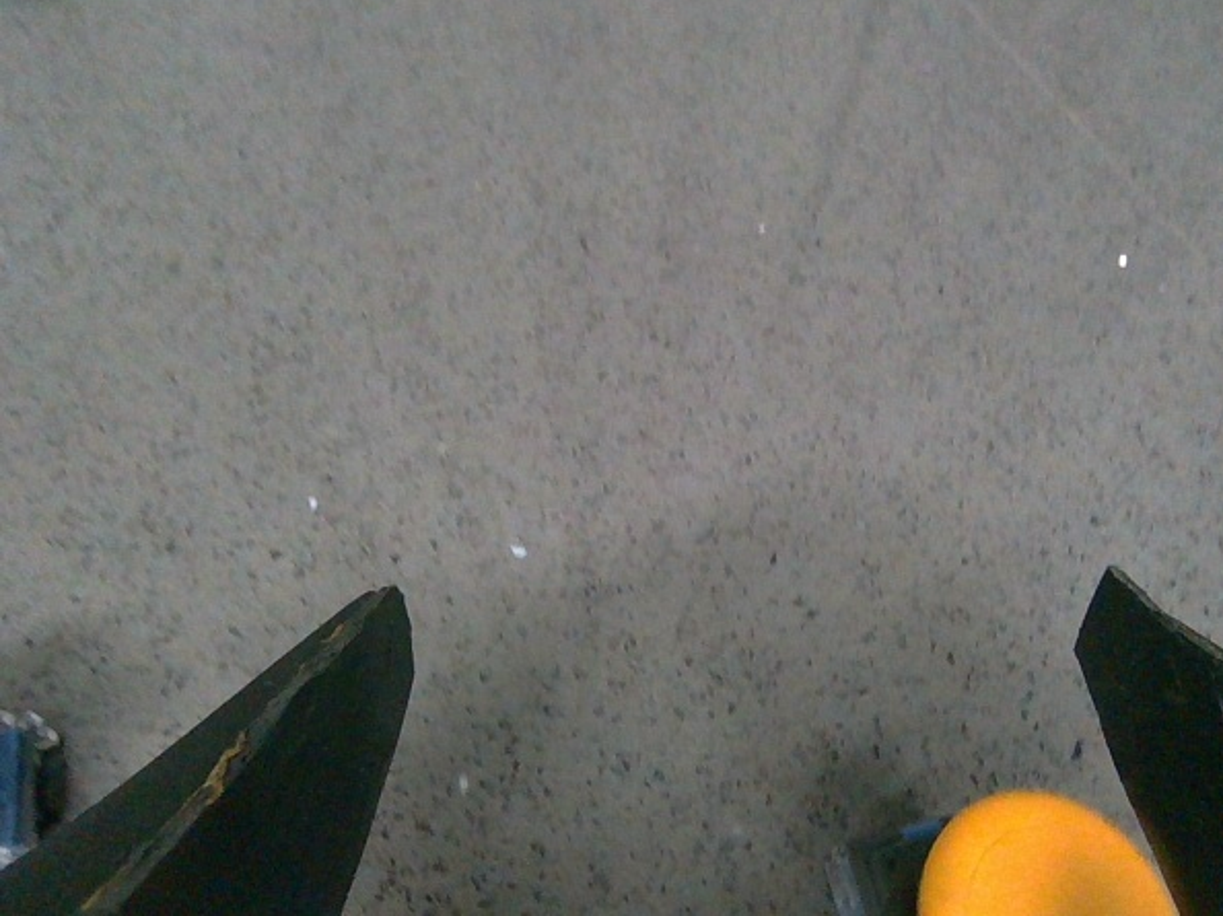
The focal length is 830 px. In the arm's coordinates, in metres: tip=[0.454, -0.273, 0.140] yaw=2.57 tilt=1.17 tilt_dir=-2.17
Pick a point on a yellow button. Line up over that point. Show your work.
Yellow button: pixel (1067, 869)
Where the gripper would land: (652, 806)
Error right in the image ≈ 0.055 m
Error up in the image ≈ -0.023 m
Image right, in the arm's axes = (cos(yaw), sin(yaw)) = (cos(2.57), sin(2.57)) = (-0.841, 0.541)
Image up, in the arm's axes = (-sin(yaw), cos(yaw)) = (-0.541, -0.841)
Move = error right · image right + error up · image up = 0.055 · (-0.841, 0.541) + (-0.023) · (-0.541, -0.841) = (-0.034, 0.049) m
New position = tip + move = (0.454, -0.273) + (-0.034, 0.049) = (0.420, -0.224) m
Distance to move = √((-0.034)² + 0.049²) = 0.060 m
Lined up before the move (within 0.02 m)? 0.060 ≥ 0.02, so no
